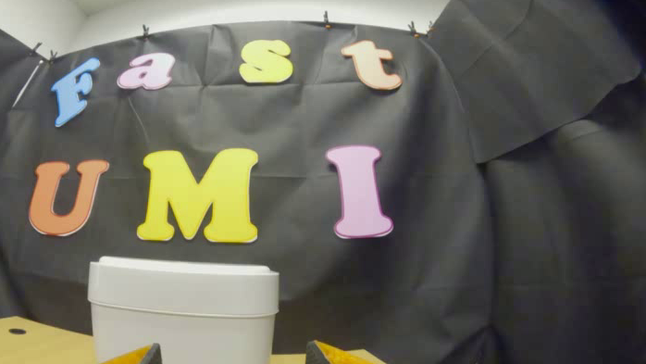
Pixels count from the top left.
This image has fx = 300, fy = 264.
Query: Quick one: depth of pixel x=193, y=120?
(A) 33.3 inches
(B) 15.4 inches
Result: A
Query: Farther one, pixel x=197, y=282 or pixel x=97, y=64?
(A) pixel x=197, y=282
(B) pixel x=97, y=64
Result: B
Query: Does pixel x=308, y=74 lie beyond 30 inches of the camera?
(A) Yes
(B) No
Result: A
